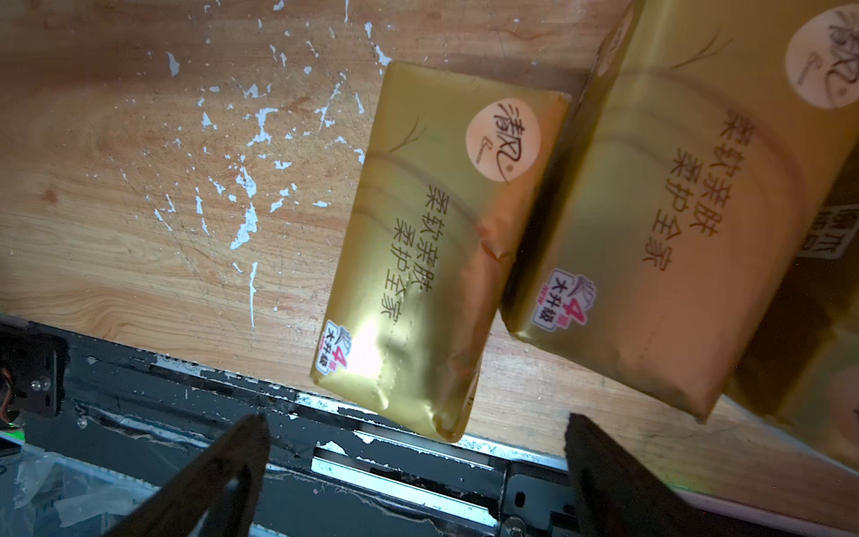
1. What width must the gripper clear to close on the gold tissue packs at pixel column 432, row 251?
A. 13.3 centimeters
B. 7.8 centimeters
B
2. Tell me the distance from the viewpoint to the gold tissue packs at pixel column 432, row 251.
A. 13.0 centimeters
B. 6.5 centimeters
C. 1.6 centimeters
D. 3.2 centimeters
A
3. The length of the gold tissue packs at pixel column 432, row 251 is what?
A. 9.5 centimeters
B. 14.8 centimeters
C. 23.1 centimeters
B
